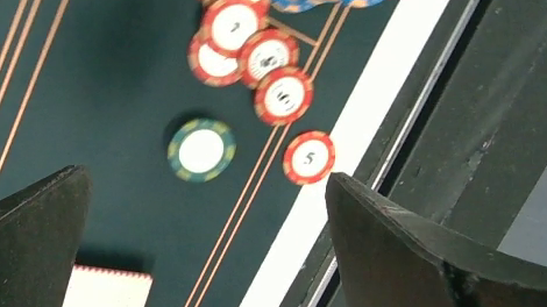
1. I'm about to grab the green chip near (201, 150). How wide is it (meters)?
0.044 m
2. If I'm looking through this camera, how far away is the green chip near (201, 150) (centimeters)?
28.3 cm
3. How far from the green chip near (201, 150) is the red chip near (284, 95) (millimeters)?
64 mm
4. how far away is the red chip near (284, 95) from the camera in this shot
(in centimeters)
29.4 cm
